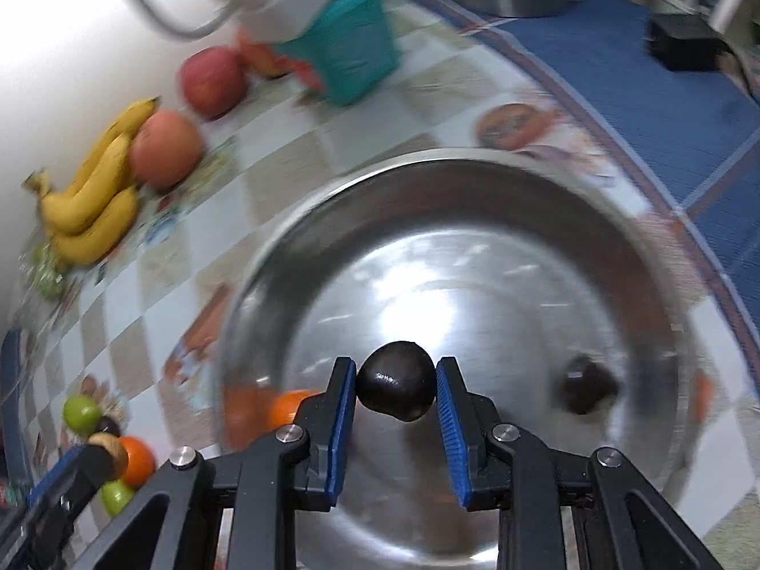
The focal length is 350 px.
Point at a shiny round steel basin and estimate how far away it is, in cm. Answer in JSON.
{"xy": [484, 257], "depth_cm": 17.9}
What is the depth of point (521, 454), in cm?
6.9
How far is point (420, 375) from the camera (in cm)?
11.5
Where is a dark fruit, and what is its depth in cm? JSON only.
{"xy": [394, 383], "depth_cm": 11.3}
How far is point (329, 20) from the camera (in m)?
0.174
